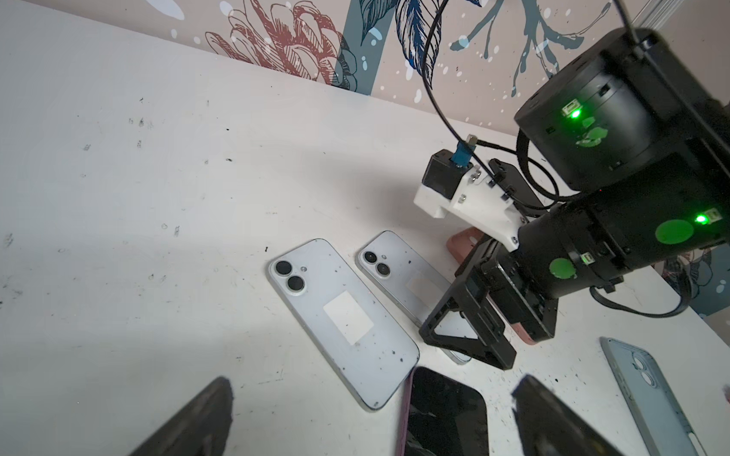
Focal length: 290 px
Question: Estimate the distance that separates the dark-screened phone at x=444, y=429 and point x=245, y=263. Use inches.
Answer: I get 8.1in.

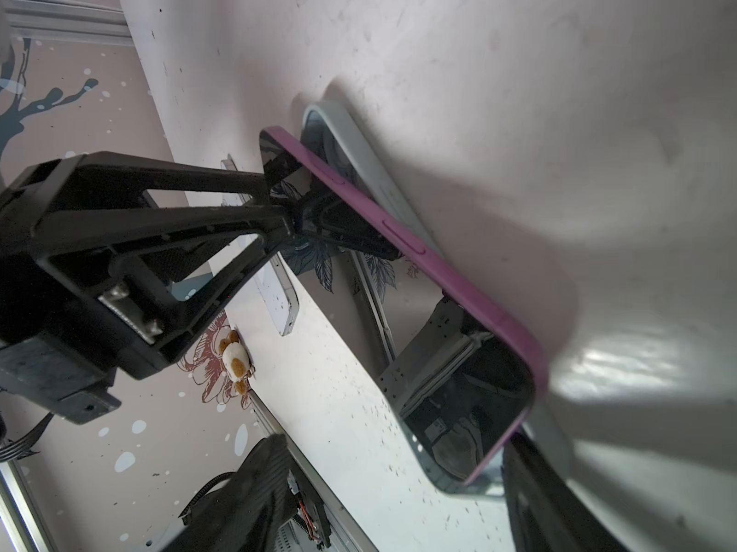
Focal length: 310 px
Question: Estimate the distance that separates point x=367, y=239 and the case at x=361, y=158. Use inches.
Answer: I get 1.0in.

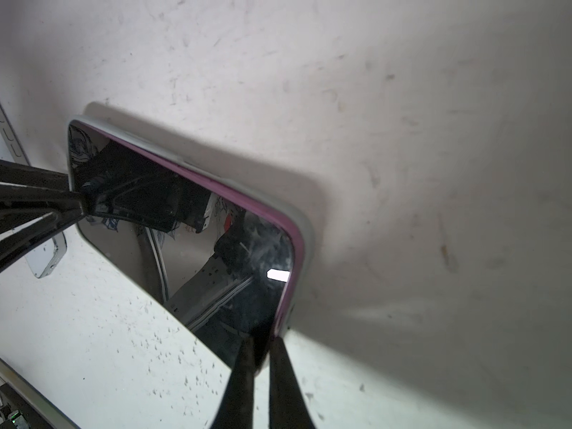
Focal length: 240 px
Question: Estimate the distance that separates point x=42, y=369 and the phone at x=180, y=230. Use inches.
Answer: I get 13.2in.

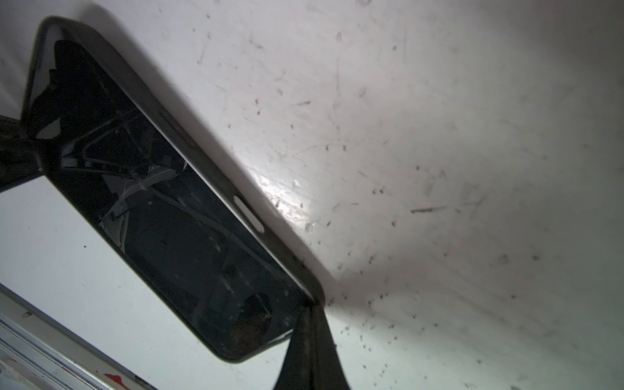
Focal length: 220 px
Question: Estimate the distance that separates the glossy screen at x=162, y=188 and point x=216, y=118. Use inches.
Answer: I get 1.4in.

